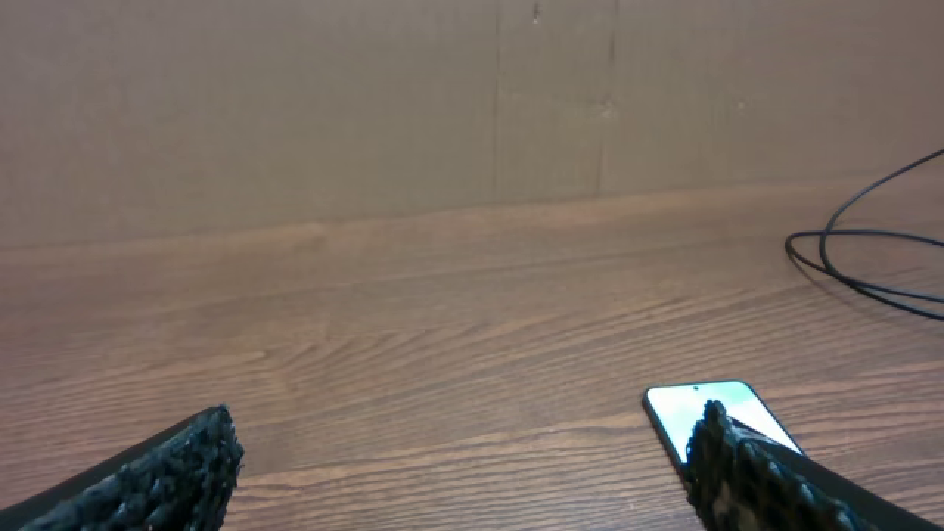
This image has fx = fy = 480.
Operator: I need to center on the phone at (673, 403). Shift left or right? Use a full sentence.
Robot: In this image, the phone at (673, 403) sits on the gripper's right.
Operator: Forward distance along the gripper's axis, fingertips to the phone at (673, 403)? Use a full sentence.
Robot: The phone at (673, 403) lies ahead of the gripper tips, along the gripper axis, by 6.9 inches.
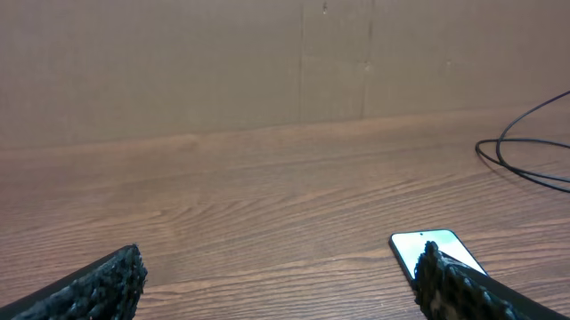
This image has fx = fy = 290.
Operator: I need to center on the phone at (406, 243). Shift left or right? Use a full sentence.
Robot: In this image, the phone at (406, 243) sits on the gripper's right.
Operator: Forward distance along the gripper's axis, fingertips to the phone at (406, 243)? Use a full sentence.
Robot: The phone at (406, 243) lies ahead of the gripper tips, along the gripper axis, by 6.9 inches.
